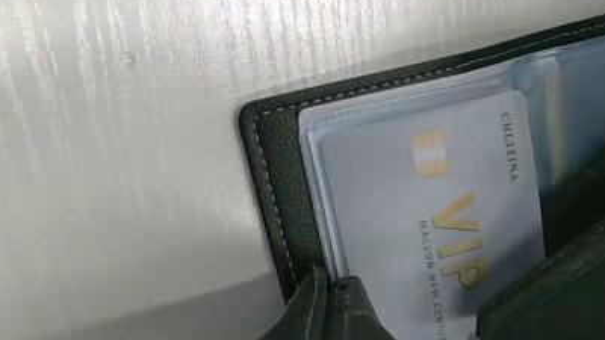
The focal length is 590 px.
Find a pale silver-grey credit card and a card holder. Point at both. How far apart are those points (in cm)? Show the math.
Pale silver-grey credit card: at (433, 194), depth ≈ 15.3 cm
Card holder: at (265, 121), depth ≈ 13.9 cm
Gap across the image ≈ 4.4 cm
Depth gap = 15.3 − 13.9 = 1.4 cm
Straight-line distance = √(gap across the image² + depth gap²) = √(4.4² + 1.4²) = 4.6 cm
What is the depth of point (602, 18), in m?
0.180
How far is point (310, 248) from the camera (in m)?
0.148
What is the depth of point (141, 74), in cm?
12.6
